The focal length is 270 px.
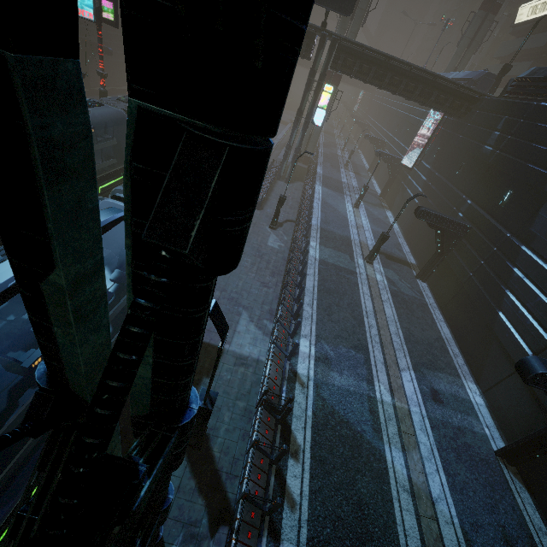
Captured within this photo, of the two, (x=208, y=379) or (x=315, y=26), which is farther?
(x=315, y=26)

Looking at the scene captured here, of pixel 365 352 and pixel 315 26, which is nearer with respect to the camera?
pixel 365 352

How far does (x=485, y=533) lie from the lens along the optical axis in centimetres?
862

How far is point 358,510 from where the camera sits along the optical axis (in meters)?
8.09

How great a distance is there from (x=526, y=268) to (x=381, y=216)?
682 inches

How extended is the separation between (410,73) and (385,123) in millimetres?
29277

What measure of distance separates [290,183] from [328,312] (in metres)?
18.3

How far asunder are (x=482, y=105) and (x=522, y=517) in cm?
2544

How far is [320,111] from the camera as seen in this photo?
79.7 feet

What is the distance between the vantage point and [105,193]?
1521 centimetres

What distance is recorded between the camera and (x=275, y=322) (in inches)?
474

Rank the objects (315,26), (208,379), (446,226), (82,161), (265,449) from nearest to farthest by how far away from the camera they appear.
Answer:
1. (82,161)
2. (265,449)
3. (208,379)
4. (446,226)
5. (315,26)

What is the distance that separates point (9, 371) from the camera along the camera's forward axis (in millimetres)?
4965

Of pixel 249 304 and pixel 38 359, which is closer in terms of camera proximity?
pixel 38 359

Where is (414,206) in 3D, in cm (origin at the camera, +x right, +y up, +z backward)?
(1364, 647, -2638)

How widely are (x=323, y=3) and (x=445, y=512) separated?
2751 cm

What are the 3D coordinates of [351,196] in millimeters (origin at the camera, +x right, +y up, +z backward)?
(9070, 8970, -31719)

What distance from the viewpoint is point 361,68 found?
71.6 feet

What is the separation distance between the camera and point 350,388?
11.3 metres

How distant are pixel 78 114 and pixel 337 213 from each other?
1038 inches

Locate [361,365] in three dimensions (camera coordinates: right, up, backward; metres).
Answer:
(4.03, -4.18, -12.45)

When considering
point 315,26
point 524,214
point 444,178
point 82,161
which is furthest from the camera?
point 444,178

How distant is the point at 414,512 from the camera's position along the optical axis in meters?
8.52
